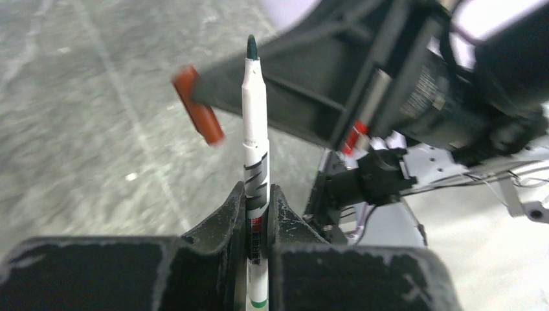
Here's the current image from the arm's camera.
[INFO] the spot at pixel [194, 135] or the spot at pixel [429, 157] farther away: the spot at pixel [429, 157]
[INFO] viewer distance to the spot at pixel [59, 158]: 22.5 centimetres
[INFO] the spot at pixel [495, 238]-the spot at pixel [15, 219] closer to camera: the spot at pixel [15, 219]
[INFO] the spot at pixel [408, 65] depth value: 15.3 centimetres
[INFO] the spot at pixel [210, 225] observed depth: 8.9 centimetres
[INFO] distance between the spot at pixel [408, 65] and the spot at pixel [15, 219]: 27.4 centimetres
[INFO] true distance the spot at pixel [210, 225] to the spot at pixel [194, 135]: 26.6 centimetres
